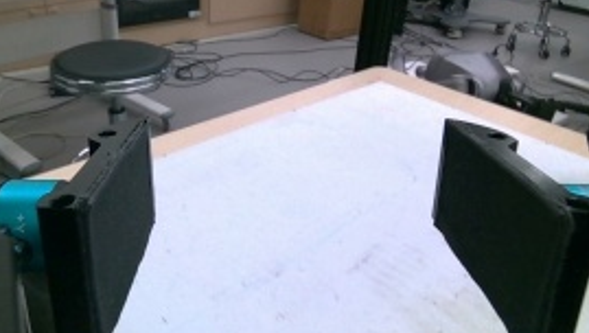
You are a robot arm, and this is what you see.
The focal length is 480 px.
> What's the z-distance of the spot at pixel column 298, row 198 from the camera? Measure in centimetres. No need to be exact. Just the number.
47
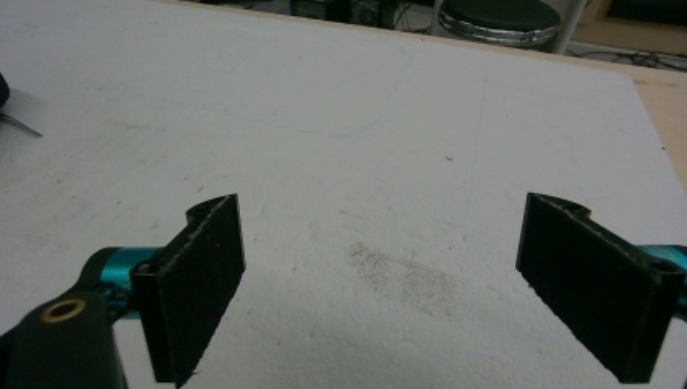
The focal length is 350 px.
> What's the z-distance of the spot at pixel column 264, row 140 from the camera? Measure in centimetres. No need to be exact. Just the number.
24
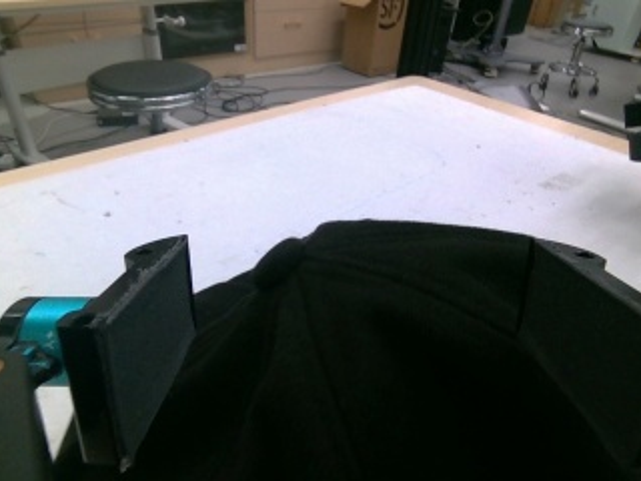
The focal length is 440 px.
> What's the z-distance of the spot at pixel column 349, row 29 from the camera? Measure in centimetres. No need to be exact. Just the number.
303
